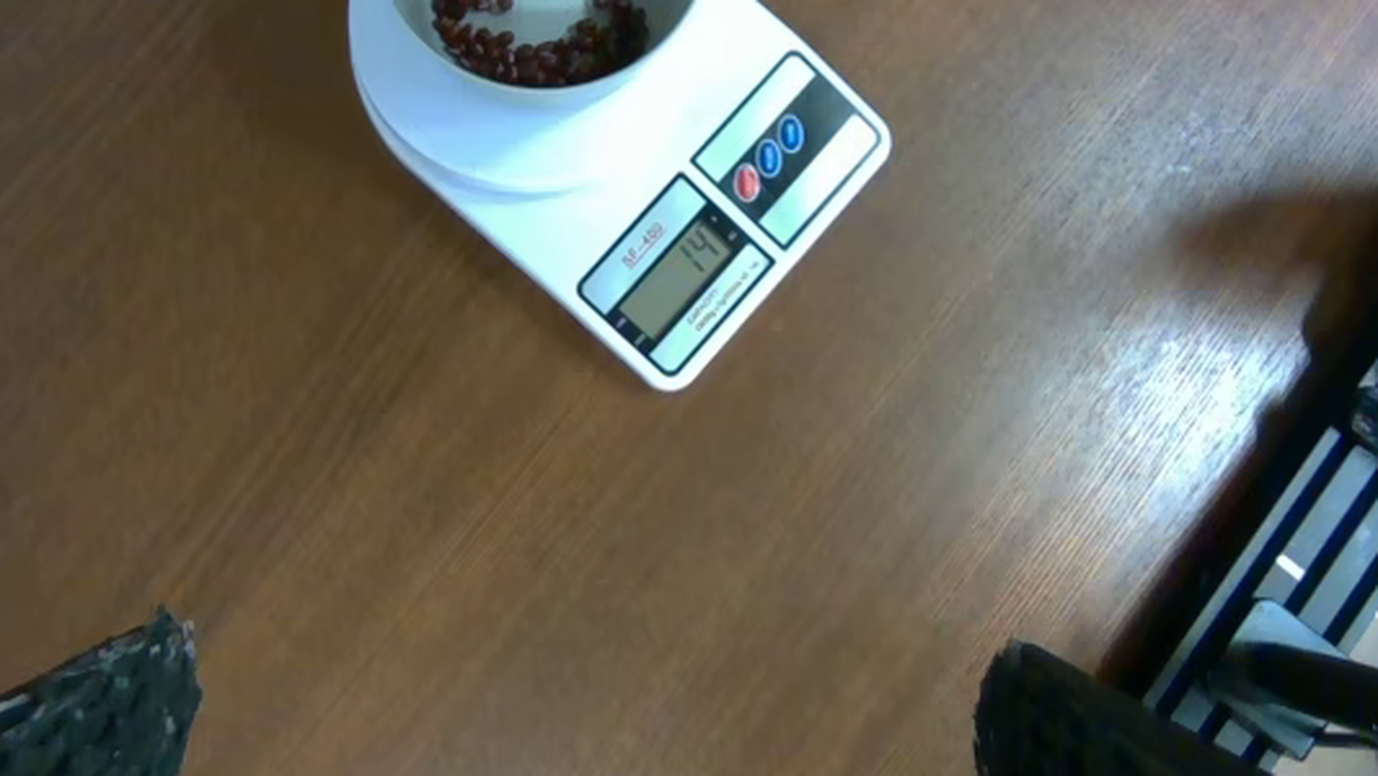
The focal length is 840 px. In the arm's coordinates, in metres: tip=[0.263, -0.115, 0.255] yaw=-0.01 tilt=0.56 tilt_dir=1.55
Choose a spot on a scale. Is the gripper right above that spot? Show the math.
Scale: pixel (660, 192)
Where the gripper would land: (592, 530)
Offset right in the image ≈ 0.027 m
Offset up in the image ≈ 0.141 m
Image right, in the arm's axes = (cos(yaw), sin(yaw)) = (cos(-0.01), sin(-0.01)) = (1.000, -0.010)
Image up, in the arm's axes = (-sin(yaw), cos(yaw)) = (0.010, 1.000)
Move = offset right * image right + offset up * image up = 0.027 * (1.000, -0.010) + 0.141 * (0.010, 1.000) = (0.028, 0.141) m
Target = tip + move = (0.263, -0.115) + (0.028, 0.141) = (0.291, 0.026) m
Distance to move = sqrt(0.028^2 + 0.141^2) = 0.144 m
Lined up (within 0.02 m)? 0.144 >= 0.02, so no
